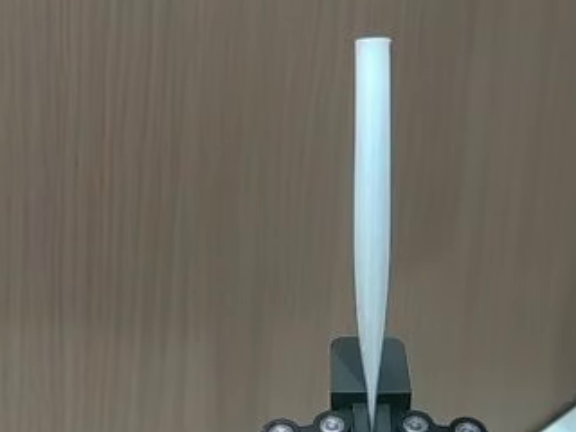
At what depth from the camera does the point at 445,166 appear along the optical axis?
485 millimetres

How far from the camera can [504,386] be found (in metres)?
0.62

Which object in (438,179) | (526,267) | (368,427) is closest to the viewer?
(368,427)

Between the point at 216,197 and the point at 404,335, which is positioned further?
the point at 404,335

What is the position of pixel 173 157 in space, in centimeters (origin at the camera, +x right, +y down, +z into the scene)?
(-5.1, -2.7, 32.7)

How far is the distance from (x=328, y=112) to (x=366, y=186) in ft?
0.77

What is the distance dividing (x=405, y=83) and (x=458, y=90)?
0.199 feet

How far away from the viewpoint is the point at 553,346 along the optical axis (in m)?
0.69

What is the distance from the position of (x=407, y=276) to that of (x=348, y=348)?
0.32 metres

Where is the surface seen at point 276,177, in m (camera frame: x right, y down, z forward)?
(-0.006, -0.020, 0.374)

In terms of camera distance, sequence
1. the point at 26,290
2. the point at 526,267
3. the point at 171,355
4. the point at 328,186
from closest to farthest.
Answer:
1. the point at 26,290
2. the point at 171,355
3. the point at 328,186
4. the point at 526,267

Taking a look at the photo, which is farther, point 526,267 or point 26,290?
point 526,267

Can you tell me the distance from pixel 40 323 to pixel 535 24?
16.74 inches

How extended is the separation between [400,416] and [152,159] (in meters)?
0.20

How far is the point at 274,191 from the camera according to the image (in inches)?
14.78

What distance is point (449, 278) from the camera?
516 mm

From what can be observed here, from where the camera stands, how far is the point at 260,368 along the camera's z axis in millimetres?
392

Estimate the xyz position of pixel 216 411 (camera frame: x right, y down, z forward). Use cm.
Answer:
(-3.6, 10.2, 37.5)

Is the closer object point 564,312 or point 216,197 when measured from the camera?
point 216,197

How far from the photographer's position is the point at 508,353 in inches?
24.10

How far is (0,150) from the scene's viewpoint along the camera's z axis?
0.891ft

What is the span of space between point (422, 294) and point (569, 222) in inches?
9.56

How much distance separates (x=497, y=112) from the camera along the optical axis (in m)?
0.52
